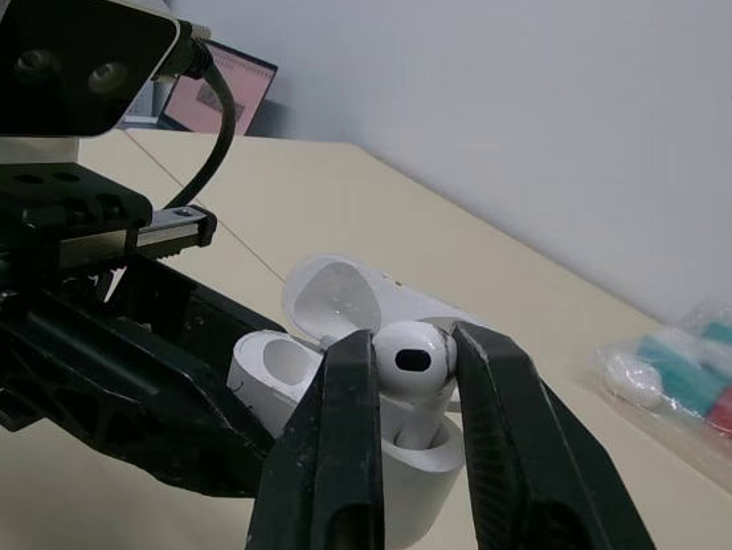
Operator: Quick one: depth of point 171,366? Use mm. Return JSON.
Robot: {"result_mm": 96}
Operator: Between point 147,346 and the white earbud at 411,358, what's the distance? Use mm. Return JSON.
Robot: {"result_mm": 51}
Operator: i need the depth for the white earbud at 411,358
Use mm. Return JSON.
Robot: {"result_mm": 93}
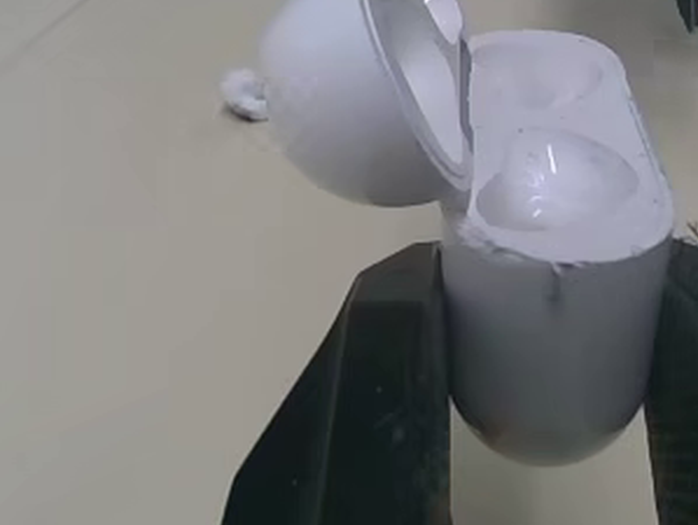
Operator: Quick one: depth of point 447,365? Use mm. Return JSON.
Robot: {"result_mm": 84}
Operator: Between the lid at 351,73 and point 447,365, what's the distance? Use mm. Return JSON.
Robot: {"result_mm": 28}
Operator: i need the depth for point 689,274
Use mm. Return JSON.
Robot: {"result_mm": 79}
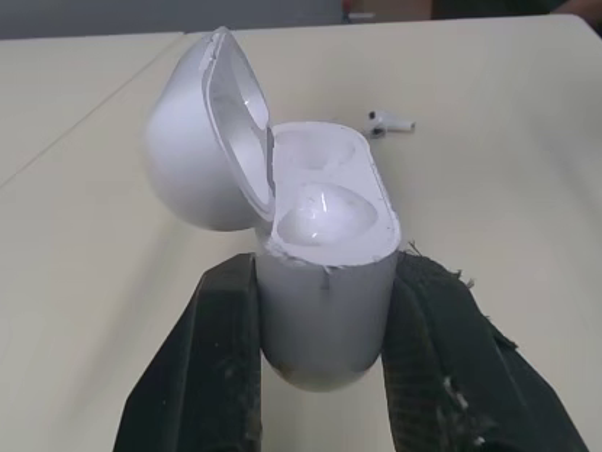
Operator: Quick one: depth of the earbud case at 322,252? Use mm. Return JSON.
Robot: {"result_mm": 76}
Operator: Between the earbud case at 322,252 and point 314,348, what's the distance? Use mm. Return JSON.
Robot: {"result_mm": 16}
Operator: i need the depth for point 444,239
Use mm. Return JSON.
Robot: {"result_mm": 251}
